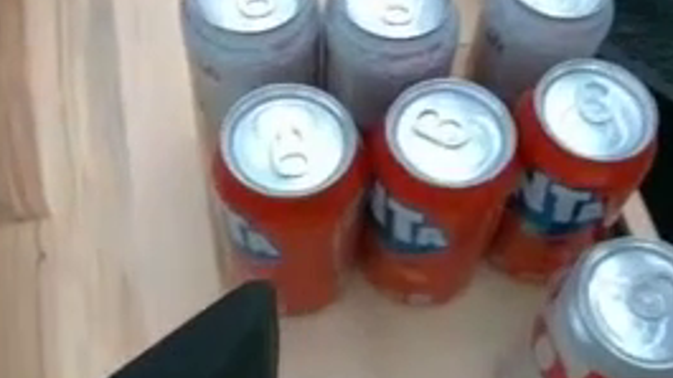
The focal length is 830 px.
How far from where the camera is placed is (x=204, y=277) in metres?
0.487

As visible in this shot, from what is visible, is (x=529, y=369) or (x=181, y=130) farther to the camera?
(x=181, y=130)

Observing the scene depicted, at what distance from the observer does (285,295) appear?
403 mm

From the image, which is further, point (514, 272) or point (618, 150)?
point (514, 272)

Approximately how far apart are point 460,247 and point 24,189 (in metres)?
0.282

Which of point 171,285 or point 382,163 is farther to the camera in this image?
point 171,285

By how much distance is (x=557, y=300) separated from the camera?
0.331 meters

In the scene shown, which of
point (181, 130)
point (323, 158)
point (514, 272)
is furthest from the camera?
point (181, 130)

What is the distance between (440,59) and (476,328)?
0.473 ft

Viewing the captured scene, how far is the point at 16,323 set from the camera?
47.1 cm

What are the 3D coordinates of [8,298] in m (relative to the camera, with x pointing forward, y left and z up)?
(0.479, 0.180, -0.061)

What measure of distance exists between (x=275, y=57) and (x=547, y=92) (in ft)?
0.405

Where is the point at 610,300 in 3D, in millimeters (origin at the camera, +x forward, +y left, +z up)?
(312, -107, -44)

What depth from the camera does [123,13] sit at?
0.585 metres

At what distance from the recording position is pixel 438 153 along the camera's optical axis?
34.1 cm

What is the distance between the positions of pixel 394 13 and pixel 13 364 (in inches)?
10.89

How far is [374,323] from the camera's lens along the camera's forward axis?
431mm

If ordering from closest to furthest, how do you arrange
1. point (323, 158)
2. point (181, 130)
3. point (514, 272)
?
point (323, 158) → point (514, 272) → point (181, 130)

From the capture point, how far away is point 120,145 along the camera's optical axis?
531mm

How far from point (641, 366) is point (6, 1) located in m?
0.485

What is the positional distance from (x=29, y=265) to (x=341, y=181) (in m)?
0.238

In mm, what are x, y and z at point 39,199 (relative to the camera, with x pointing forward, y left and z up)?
(511, 175, -6)

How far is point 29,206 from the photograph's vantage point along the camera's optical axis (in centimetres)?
50.8
